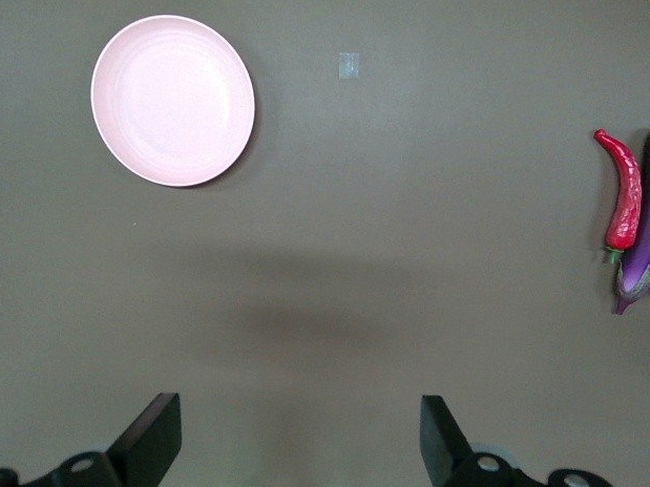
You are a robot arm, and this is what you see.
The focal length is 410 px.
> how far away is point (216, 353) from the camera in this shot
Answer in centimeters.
Approx. 58.4 centimeters.
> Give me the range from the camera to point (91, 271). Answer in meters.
Approx. 0.563 meters.
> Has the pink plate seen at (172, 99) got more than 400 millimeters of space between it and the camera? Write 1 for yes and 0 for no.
1
